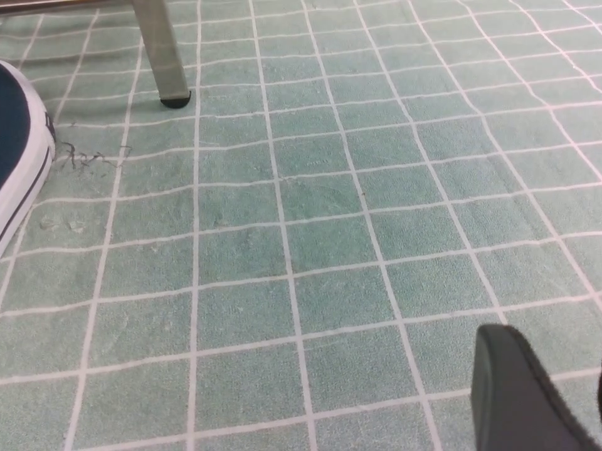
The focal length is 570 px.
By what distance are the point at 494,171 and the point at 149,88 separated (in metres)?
0.273

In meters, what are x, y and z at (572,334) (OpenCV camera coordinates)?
(0.127, 0.051, 0.259)

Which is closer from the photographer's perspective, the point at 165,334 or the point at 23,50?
the point at 165,334

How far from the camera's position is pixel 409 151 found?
375 mm

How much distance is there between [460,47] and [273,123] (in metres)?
0.185

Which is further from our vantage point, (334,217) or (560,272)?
(334,217)

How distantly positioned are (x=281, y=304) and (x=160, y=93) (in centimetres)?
21.7

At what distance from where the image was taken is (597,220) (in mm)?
314

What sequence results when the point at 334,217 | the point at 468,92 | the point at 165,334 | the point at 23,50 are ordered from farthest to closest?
the point at 23,50 > the point at 468,92 > the point at 334,217 > the point at 165,334

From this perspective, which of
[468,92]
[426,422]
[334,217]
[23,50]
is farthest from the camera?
[23,50]

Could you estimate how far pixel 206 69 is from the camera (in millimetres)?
478

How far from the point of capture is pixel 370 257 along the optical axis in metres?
0.306

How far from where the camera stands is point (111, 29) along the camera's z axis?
54.8 cm

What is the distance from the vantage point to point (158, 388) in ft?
0.842

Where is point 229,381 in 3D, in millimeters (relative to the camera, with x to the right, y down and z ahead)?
(-32, 70, 256)

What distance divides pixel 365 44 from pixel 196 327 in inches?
12.41

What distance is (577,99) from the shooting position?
16.03 inches

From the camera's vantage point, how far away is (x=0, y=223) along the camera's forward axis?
326mm

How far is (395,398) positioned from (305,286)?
0.255 feet

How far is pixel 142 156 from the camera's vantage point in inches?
15.35

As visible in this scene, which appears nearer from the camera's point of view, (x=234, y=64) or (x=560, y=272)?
(x=560, y=272)

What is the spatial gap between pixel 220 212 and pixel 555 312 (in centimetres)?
19.3

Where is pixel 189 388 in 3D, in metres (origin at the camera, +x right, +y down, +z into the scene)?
(-0.049, 0.072, 0.255)
